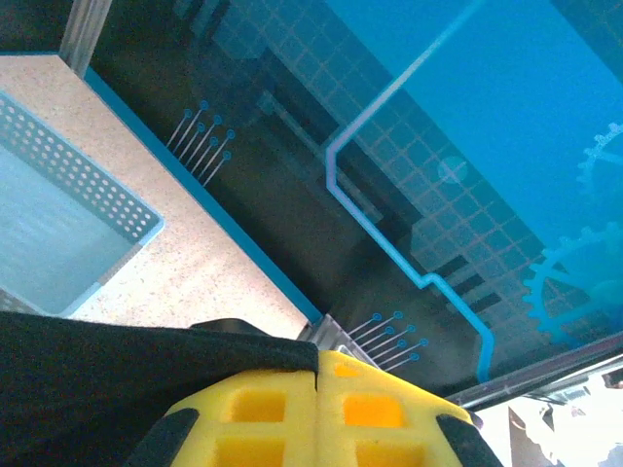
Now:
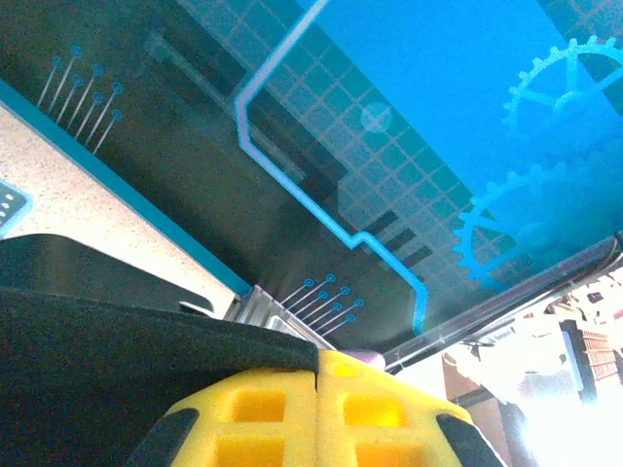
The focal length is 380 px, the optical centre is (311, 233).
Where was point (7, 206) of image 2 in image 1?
[144, 223]
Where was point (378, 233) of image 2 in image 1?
[447, 275]
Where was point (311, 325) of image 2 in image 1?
[375, 359]
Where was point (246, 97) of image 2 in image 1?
[337, 147]
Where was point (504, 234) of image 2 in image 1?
[578, 289]
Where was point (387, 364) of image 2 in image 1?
hidden
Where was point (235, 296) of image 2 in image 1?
[307, 321]
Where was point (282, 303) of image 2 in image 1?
[350, 333]
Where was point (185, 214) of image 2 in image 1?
[271, 243]
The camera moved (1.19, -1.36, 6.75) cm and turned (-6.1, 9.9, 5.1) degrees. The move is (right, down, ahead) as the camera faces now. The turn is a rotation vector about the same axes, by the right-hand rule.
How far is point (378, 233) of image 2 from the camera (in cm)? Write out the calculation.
Match in image 1: (447, 275)
Lens distortion: small
With the camera's turn undone = (447, 275) rotated by (6.1, -9.9, -5.1) degrees = (377, 225)
Shift in y = 225 - 233 = -8 px, too small to triangulate
Estimated depth: about 62.0 cm
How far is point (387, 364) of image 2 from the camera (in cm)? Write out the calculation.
Match in image 1: hidden, so can't triangulate
Estimated depth: about 73.7 cm
